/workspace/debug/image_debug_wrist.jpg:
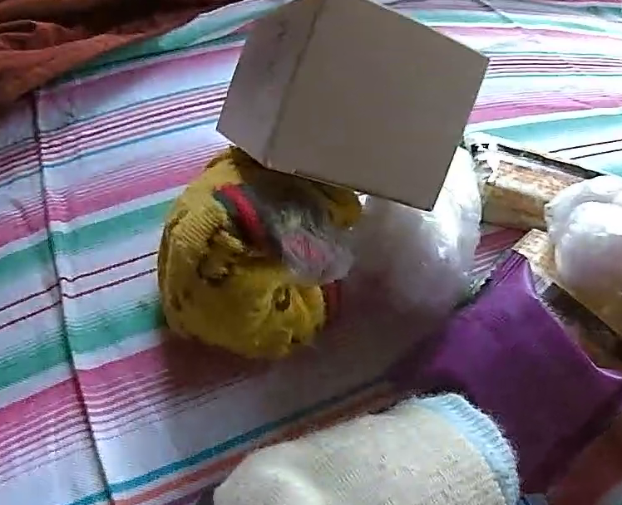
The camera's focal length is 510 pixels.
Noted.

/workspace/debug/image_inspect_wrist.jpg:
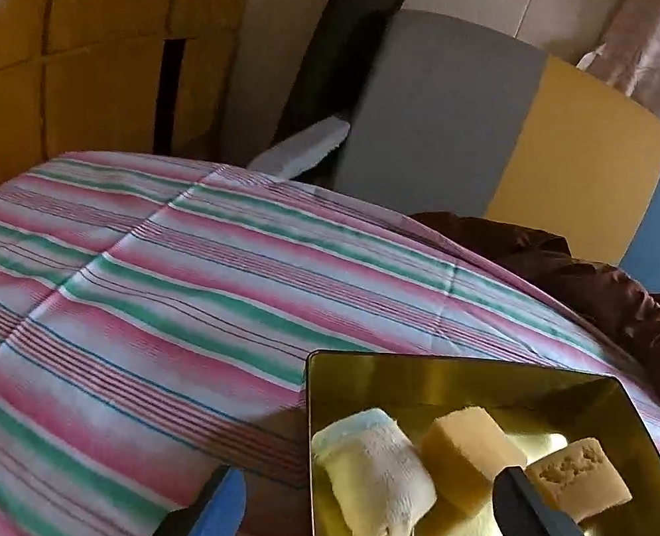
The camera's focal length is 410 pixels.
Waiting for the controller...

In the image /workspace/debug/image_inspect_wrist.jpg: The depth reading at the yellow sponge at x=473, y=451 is one hundred ninety-nine millimetres.
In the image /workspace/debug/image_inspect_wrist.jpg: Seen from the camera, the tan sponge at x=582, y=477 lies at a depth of two hundred fifteen millimetres.
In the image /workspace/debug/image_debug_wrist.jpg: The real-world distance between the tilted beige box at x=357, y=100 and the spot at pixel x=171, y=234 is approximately sixty-one millimetres.
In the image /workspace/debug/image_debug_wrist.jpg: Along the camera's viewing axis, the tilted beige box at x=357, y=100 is one hundred twenty-seven millimetres out.
